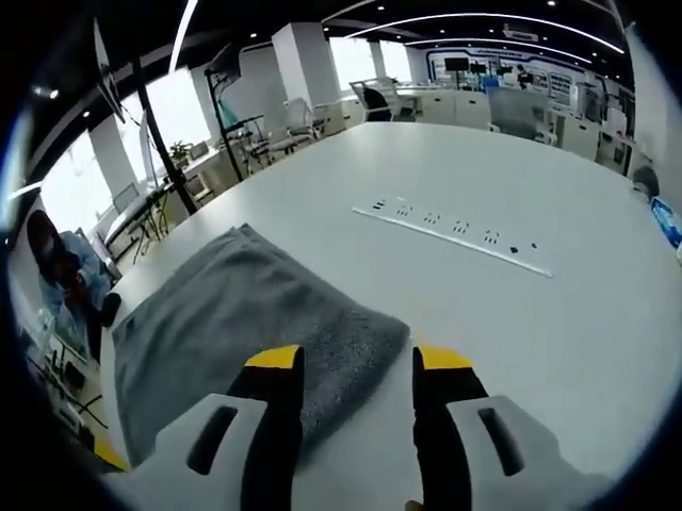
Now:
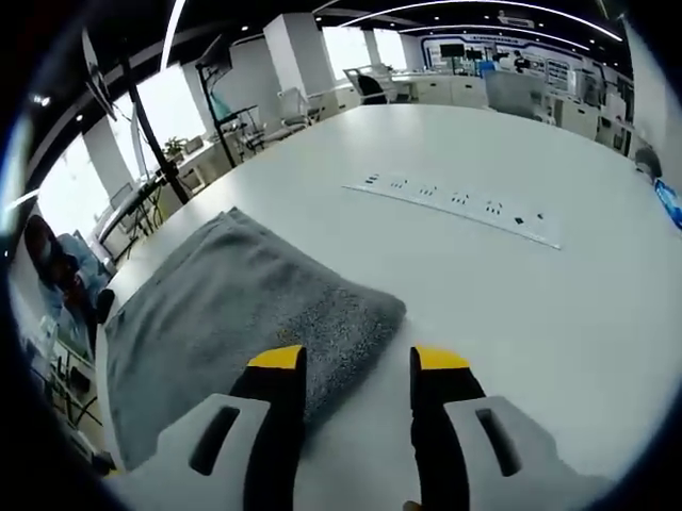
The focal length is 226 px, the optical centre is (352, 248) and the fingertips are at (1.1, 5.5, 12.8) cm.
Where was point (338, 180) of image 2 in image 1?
[346, 203]
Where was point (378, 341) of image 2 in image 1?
[385, 360]
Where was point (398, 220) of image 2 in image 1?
[403, 248]
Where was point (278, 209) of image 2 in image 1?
[289, 229]
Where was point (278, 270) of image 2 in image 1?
[293, 291]
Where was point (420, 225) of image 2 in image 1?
[423, 253]
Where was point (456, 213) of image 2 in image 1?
[456, 242]
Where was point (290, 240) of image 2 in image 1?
[303, 262]
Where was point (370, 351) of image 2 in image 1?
[378, 368]
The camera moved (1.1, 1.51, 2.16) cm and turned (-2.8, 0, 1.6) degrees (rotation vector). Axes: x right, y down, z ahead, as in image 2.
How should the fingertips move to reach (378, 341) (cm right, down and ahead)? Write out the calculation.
In image 1: (385, 360)
Lens distortion: small
Corrected for the turn = (385, 360) rotated by (2.8, 0, -1.6) degrees = (387, 346)
Disparity in x = 387 - 378 = 9 px, too small to triangulate
Depth by eye ≈ 14.3 cm
Right of the camera ≈ 1.8 cm
Down from the camera ≈ 6.3 cm
From the fingertips = (right, down, depth) - fingertips = (1.8, 6.3, 14.3) - (1.1, 5.5, 12.8) = (0.7, 0.8, 1.5) cm
Between the fingers? no
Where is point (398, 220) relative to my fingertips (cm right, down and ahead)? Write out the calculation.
In image 1: (403, 248)
Lens distortion: small
Corrected for the turn = (403, 248) rotated by (2.8, 0, -1.6) degrees = (403, 236)
Disparity in y = 236 - 220 = 16 px
Pixels from centre = 236 - 248 = -12 px
Depth = (focal length × move down - pixels from centre × move ahead) / disparity = (226 × 1.51 - (-12) × 2.16) / 16 = (341.26 - (-25.92)) / 16 = 367.18 / 16 = 22.9 cm
Right of the camera = (x - centre x) × depth / focal length = (398 - 352) × 22.9 / 226 = 4.7 cm
Down from the camera = (y - centre y) × depth / focal length = (220 - 248) × 22.9 / 226 = -2.8 cm
From the fingertips = (right, down, depth) - fingertips = (4.7, -2.8, 22.9) - (1.1, 5.5, 12.8) = (3.6, -8.3, 10.1) cm
Between the fingers? no
